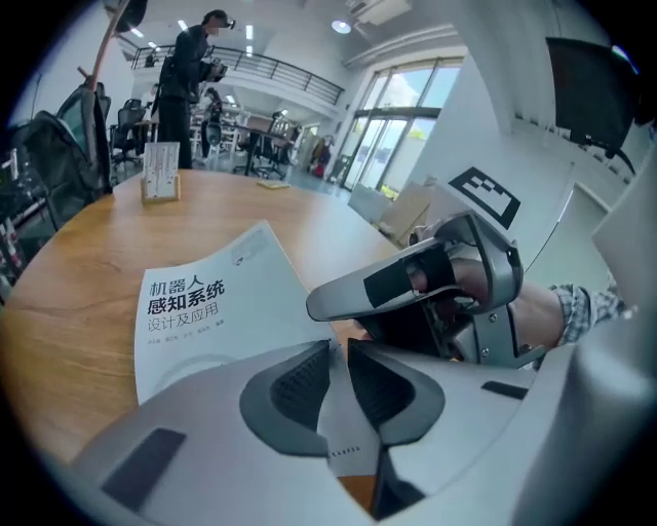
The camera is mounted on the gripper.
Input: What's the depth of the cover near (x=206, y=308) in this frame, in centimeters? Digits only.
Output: 13.9
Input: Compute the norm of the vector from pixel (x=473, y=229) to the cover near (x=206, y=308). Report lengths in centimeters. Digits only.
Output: 25.8
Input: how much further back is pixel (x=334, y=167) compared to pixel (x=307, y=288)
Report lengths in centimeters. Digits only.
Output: 428.9
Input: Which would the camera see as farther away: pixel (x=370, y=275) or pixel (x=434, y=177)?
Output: pixel (x=434, y=177)
